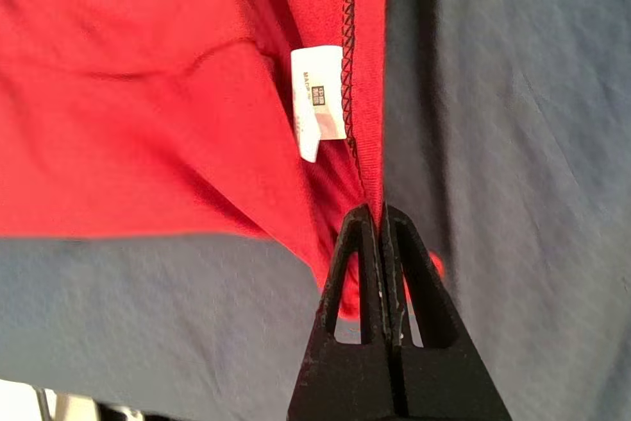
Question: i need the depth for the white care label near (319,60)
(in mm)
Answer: 120 millimeters

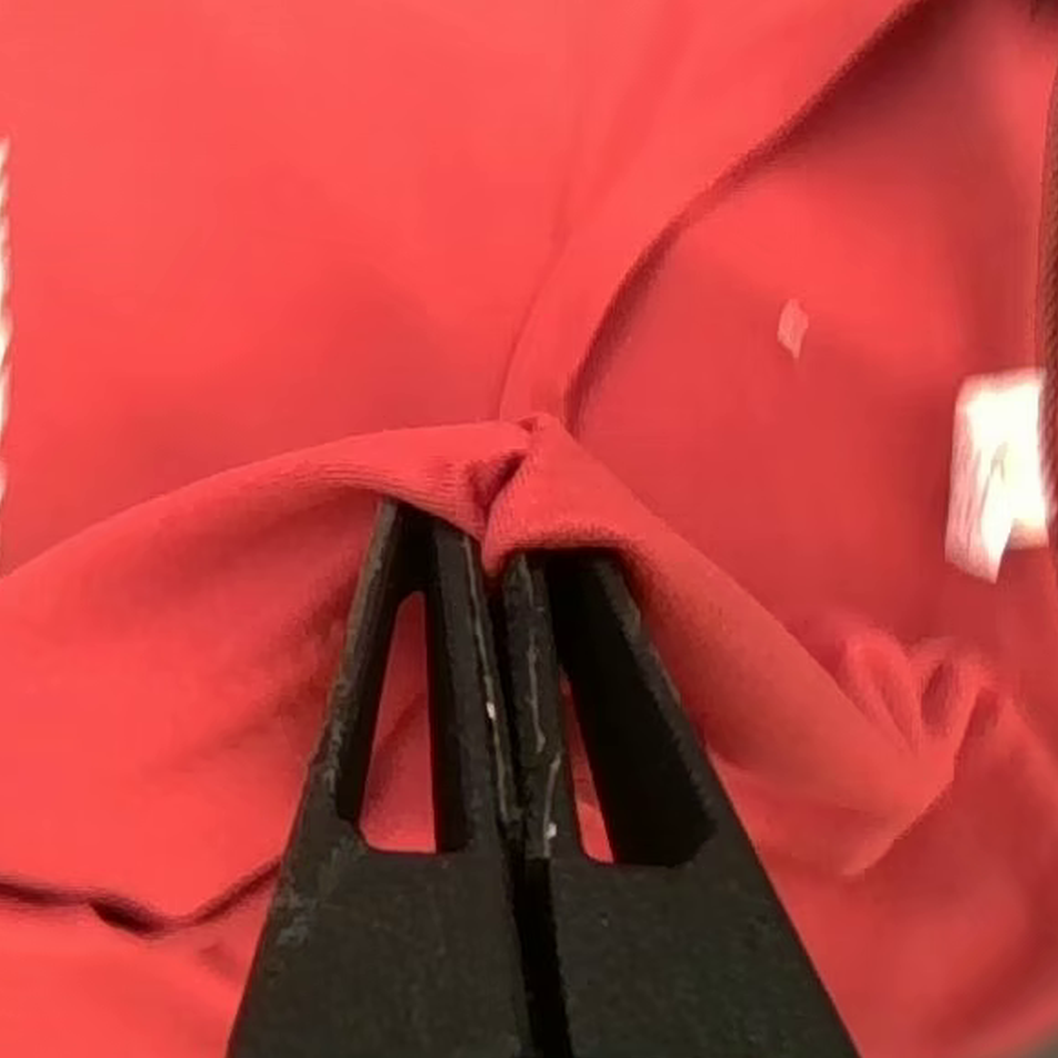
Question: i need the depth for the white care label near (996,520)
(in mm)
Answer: 195 millimeters

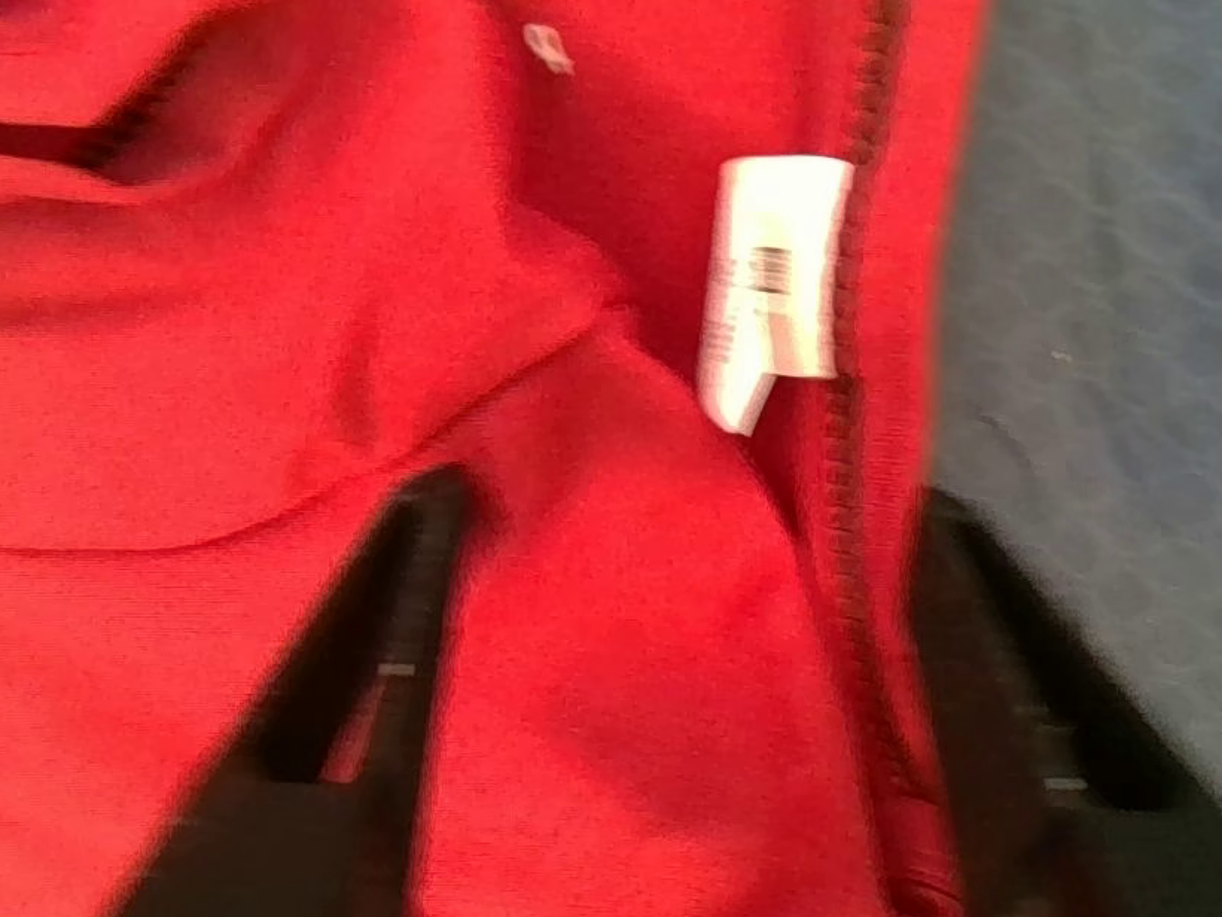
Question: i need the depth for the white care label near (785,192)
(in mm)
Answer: 109 millimeters

